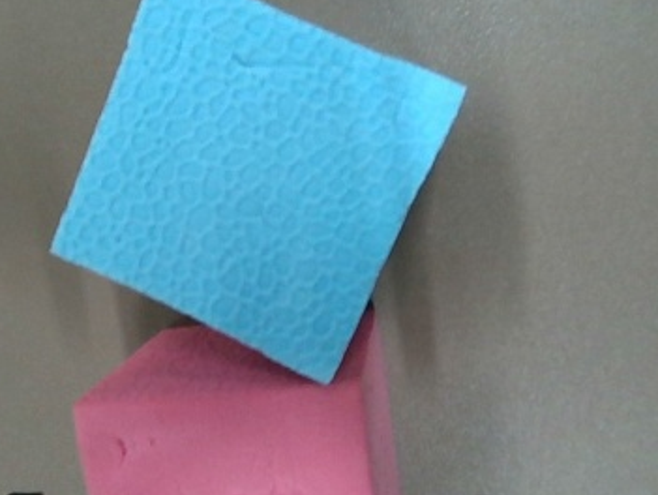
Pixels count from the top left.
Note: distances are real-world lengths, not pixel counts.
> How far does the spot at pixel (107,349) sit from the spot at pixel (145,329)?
1.3 cm
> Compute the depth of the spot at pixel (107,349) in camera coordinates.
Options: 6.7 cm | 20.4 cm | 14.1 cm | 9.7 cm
20.4 cm
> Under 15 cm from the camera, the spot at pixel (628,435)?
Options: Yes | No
No
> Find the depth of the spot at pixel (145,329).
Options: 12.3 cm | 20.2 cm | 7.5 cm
20.2 cm
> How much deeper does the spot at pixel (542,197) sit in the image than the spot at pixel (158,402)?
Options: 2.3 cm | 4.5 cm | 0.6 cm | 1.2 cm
4.5 cm
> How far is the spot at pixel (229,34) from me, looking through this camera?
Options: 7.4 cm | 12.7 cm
12.7 cm
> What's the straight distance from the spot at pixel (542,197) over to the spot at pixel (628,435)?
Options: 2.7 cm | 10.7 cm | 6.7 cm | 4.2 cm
6.7 cm
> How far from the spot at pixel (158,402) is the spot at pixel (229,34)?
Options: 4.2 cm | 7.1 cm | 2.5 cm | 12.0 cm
7.1 cm
